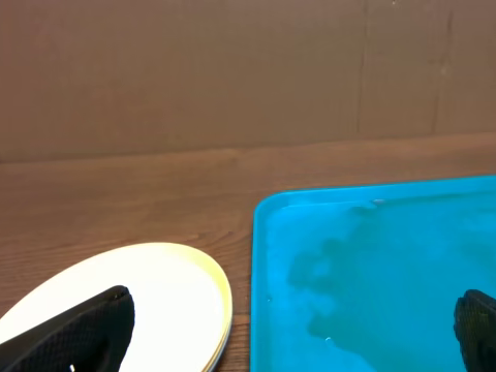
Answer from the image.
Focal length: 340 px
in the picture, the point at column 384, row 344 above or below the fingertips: below
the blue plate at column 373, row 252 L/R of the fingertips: right
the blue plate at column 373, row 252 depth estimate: 35.4 centimetres
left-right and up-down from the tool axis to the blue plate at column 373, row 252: right by 8.2 centimetres and down by 14.6 centimetres
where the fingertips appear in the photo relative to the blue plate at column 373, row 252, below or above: below
